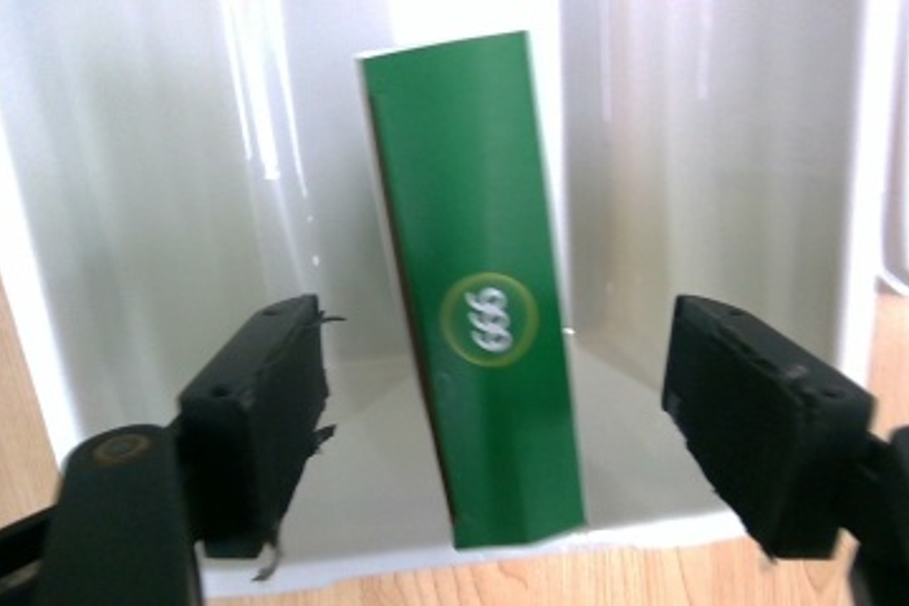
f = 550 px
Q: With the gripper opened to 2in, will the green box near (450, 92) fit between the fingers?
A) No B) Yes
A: B)
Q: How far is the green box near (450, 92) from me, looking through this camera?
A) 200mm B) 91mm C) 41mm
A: B)
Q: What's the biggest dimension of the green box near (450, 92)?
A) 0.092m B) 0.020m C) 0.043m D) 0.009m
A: A)
